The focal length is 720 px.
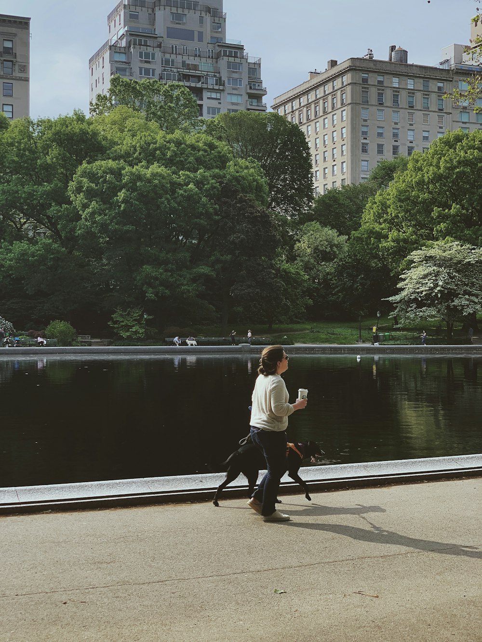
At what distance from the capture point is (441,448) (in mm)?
13008

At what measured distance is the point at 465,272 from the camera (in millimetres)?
52594

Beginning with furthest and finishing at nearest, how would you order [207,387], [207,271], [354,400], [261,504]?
[207,271], [207,387], [354,400], [261,504]

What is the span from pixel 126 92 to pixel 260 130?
17374 mm

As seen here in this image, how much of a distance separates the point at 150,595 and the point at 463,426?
39.5ft

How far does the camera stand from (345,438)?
46.3 feet

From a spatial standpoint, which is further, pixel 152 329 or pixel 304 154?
pixel 304 154

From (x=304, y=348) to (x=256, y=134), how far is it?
125 ft

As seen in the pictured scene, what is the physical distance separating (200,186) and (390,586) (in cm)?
4861

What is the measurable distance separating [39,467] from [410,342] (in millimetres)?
42376

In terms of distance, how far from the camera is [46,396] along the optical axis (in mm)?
21203

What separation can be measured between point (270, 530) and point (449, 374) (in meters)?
24.5

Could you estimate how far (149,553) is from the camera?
580 cm

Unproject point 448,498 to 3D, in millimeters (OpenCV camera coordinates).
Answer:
(2189, 1872, 7559)

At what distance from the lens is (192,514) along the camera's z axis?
703 cm

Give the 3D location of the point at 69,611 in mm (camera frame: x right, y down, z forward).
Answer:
(-1112, 1889, 4660)

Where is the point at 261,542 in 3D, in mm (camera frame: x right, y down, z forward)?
(175, 1896, 6141)

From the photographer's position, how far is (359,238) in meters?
64.7

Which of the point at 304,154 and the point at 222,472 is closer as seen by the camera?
the point at 222,472

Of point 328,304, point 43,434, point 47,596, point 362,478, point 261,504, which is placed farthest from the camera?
point 328,304

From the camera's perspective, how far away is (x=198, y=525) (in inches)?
260

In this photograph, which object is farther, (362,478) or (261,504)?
(362,478)

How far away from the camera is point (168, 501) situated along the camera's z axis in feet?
24.8
